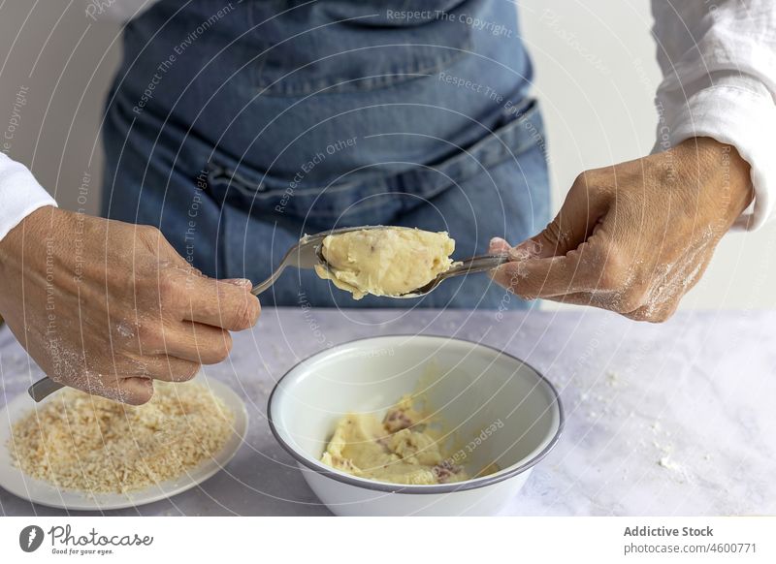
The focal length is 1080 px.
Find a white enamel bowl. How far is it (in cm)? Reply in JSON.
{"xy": [451, 388], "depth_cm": 61.6}
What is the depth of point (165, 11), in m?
0.74
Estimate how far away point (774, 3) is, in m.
0.60
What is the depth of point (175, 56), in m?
0.75
